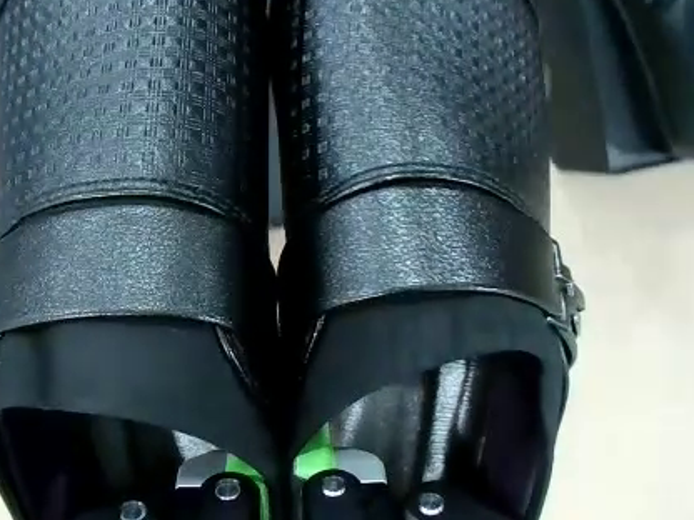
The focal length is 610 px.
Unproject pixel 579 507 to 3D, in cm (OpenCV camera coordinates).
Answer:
(18.0, 18.6, 41.2)

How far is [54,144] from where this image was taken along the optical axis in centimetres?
11.0

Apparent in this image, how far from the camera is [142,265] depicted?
105 mm

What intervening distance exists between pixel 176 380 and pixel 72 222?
0.04 m

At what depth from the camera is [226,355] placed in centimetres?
10.8

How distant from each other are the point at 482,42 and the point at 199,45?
0.06 m

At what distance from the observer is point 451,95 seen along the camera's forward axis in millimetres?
124

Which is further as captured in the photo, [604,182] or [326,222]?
[604,182]

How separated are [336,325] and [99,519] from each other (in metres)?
0.06

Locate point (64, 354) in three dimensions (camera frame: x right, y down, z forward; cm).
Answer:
(-4.9, 1.7, 9.7)

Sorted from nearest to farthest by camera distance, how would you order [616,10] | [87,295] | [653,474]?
[87,295]
[616,10]
[653,474]

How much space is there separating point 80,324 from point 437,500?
0.07 metres

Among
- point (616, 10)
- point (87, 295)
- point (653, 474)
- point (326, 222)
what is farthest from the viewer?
point (653, 474)

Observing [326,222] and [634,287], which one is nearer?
[326,222]

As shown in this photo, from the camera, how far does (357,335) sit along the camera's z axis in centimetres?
11.2

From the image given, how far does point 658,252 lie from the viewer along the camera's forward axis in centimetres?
44.1

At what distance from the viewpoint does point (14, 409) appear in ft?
0.34

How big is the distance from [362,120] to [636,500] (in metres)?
0.44

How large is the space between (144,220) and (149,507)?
0.05 metres

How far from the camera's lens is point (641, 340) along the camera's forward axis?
1.416 ft

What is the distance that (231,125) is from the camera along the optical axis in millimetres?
124

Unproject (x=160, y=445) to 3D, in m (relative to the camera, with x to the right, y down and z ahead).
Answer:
(-0.040, 0.041, 0.122)

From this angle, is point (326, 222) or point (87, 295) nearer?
point (87, 295)
